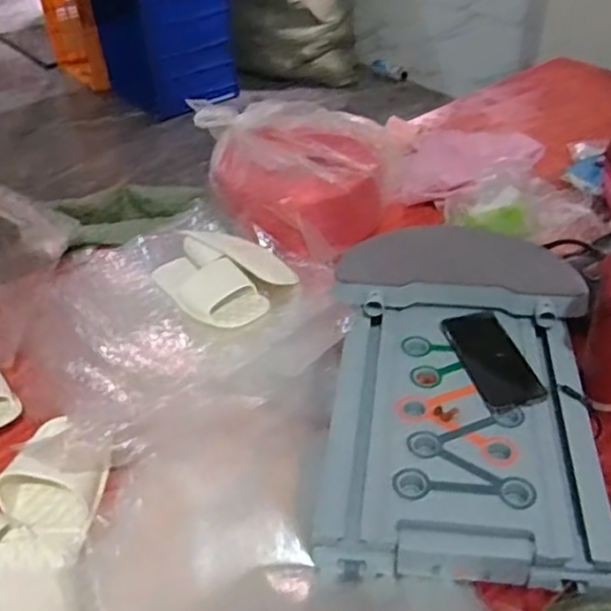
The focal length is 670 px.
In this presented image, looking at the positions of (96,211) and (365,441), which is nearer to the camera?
(365,441)

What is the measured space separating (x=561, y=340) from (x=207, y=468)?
19.74 inches

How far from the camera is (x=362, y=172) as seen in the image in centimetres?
117.8

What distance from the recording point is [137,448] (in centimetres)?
75.5

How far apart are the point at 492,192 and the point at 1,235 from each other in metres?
0.86

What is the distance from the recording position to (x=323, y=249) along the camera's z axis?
1184mm

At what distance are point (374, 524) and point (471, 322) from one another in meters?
0.34

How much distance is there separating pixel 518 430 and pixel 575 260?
45.2cm

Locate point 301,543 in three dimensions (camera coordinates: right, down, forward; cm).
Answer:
(-0.3, 25.3, 71.5)

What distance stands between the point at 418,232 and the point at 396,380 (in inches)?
12.51

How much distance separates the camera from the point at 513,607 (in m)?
0.67

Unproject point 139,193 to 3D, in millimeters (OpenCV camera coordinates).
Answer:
(-403, -273, 1662)

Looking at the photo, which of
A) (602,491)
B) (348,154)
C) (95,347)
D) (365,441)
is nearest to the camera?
(602,491)

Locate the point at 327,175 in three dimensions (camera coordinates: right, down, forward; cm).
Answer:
(3.9, -22.9, 117.5)

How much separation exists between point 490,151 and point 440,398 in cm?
76.6

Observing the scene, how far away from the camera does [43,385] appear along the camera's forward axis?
0.94m

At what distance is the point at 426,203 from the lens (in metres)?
1.32

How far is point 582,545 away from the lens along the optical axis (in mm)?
663

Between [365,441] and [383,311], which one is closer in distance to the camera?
[365,441]

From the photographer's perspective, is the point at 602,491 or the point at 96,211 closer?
the point at 602,491

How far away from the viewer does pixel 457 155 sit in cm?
141.2

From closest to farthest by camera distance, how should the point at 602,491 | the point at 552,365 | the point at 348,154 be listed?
the point at 602,491 → the point at 552,365 → the point at 348,154

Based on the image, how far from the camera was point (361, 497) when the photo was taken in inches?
27.77
